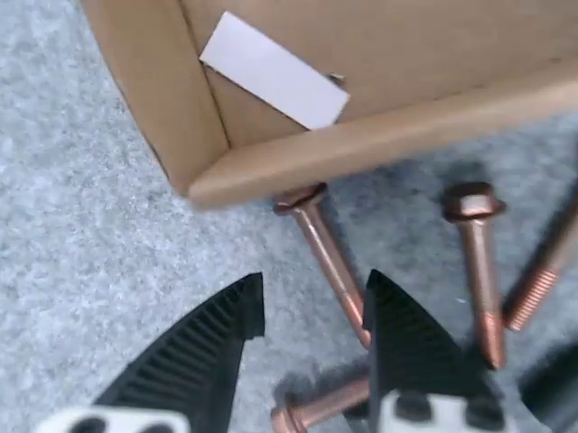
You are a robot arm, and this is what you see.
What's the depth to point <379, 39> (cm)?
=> 13.8 cm
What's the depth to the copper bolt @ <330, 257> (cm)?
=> 14.8 cm
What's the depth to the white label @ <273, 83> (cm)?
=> 14.0 cm
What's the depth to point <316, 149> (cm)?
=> 9.3 cm
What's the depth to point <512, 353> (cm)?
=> 16.5 cm
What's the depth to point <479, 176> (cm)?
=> 14.9 cm
